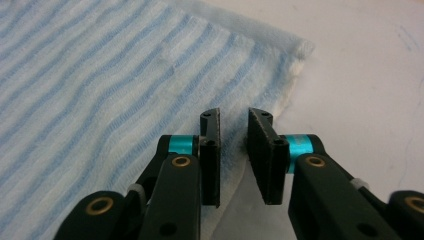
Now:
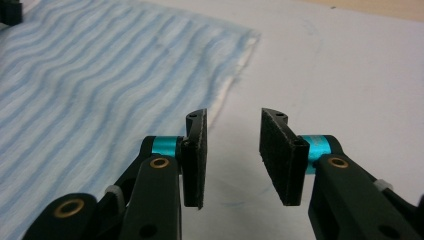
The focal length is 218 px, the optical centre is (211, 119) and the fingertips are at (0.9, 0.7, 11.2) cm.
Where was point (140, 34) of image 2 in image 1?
[139, 38]
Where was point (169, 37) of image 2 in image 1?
[178, 49]
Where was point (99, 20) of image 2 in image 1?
[88, 10]
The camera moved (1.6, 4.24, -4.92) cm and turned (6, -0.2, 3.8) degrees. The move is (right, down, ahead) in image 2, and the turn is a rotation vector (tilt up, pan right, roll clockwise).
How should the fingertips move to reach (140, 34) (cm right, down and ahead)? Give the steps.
Same point in image 1: (139, 38)
Lens distortion: small
With the camera's turn undone = (139, 38) rotated by (-6, 0.2, -3.8) degrees = (138, 68)
Shift in y = 68 - 34 = 34 px
Pixels from centre = 68 - 119 = -51 px
Depth = (focal length × move down - pixels from centre × move ahead) / shift = (218 × 4.24 - (-51) × (-4.92)) / 34 = (924.32 - 250.92) / 34 = 673.4 / 34 = 19.8 cm
Right of the camera = (x - centre x) × depth / focal length = (140 - 211) × 19.8 / 218 = -6.4 cm
Down from the camera = (y - centre y) × depth / focal length = (34 - 119) × 19.8 / 218 = -7.7 cm
Offset = (right, down, depth) - fingertips = (-6.4, -7.7, 19.8) - (0.9, 0.7, 11.2) = (-7.3, -8.4, 8.6) cm
Between the fingers? no
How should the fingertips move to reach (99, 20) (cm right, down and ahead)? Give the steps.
Same point in image 1: (88, 10)
Lens distortion: small
With the camera's turn undone = (88, 10) rotated by (-6, 0.2, -3.8) degrees = (88, 45)
Shift in y = 45 - 20 = 25 px
Pixels from centre = 45 - 119 = -74 px
Depth = (focal length × move down - pixels from centre × move ahead) / shift = (218 × 4.24 - (-74) × (-4.92)) / 25 = (924.32 - 364.08) / 25 = 560.24 / 25 = 22.4 cm
Right of the camera ≈ -11.6 cm
Down from the camera ≈ -10.3 cm
Offset = (right, down, depth) - fingertips = (-11.6, -10.3, 22.4) - (0.9, 0.7, 11.2) = (-12.5, -11.0, 11.2) cm
Between the fingers? no
